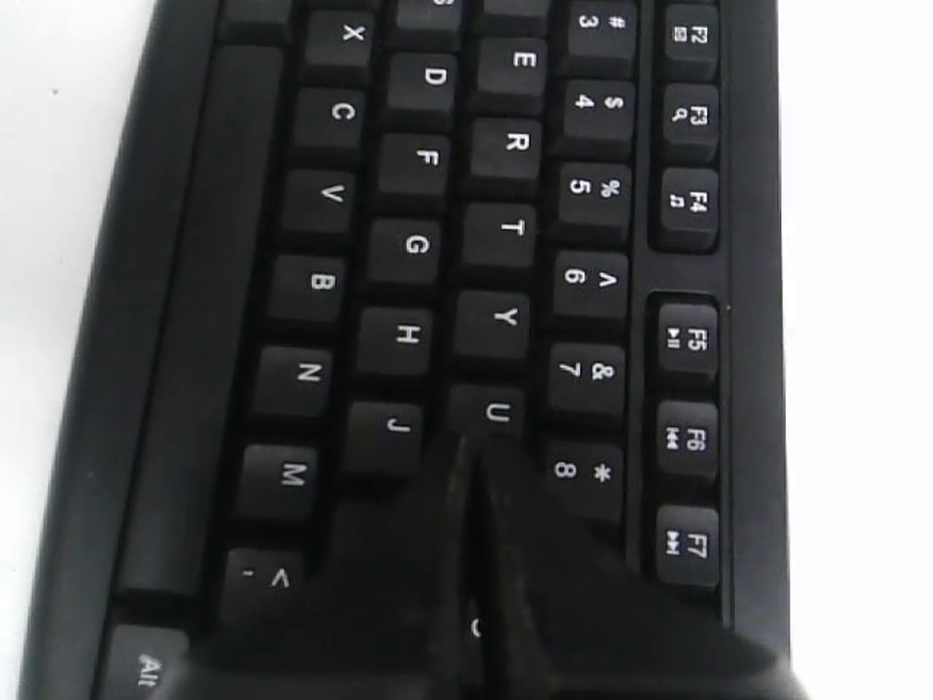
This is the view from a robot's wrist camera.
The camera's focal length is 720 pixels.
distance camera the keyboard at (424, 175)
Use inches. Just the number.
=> 5.9
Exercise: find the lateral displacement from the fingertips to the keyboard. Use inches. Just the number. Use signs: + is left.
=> 0.4
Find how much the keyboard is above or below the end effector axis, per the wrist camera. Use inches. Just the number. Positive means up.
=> 2.0
